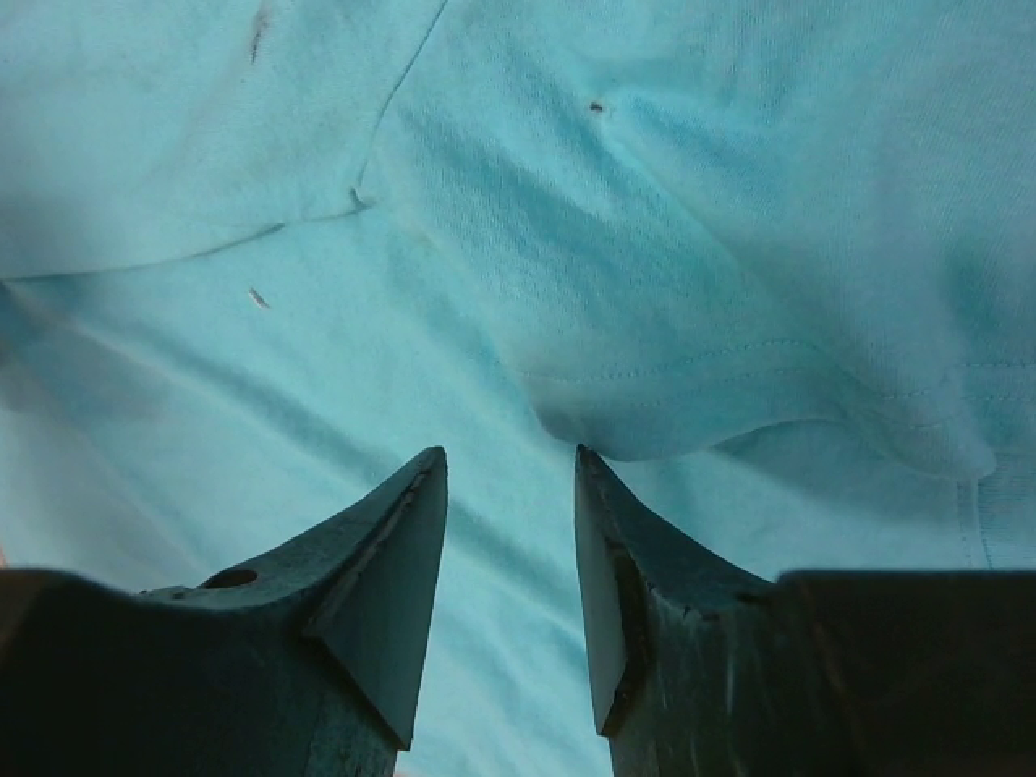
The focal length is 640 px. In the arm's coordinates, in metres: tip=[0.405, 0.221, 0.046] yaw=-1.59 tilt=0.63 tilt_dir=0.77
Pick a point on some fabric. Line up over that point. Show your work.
Fabric: at (714, 243)
Spot straight below the gripper: (547, 426)
Gap right in the image: about 0.037 m
Gap up in the image: about 0.051 m
Image right, in the arm's axes = (cos(yaw), sin(yaw)) = (cos(-1.59), sin(-1.59)) = (-0.019, -1.000)
Image up, in the arm's axes = (-sin(yaw), cos(yaw)) = (1.000, -0.019)
Move = gap right * image right + gap up * image up = 0.037 * (-0.019, -1.000) + 0.051 * (1.000, -0.019) = (0.050, -0.038) m
New position = tip + move = (0.405, 0.221) + (0.050, -0.038) = (0.455, 0.183) m
Distance to move = sqrt(0.050^2 + (-0.038)^2) = 0.063 m
Lined up before the move (within 0.02 m)? 0.063 >= 0.02, so no
